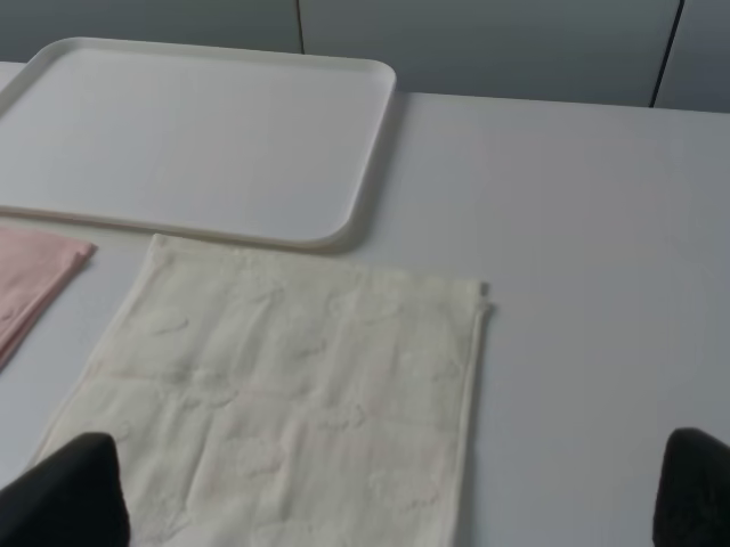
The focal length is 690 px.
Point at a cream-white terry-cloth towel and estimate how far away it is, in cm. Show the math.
Location: (298, 388)
Endpoints: (80, 381), (467, 436)
Span in the image = sqrt((467 - 80)**2 + (436 - 381)**2) = 391 px
Physical span ~ 25.6 cm
Depth = focal length * physical span / span in the image = 690 * 25.6 / 391 = 45.2 cm
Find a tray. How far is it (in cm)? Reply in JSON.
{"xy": [193, 138], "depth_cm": 64.3}
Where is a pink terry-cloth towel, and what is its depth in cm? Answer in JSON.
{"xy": [29, 279], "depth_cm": 52.6}
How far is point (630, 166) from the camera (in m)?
0.596
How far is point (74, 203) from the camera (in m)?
0.587
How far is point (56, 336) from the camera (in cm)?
49.1
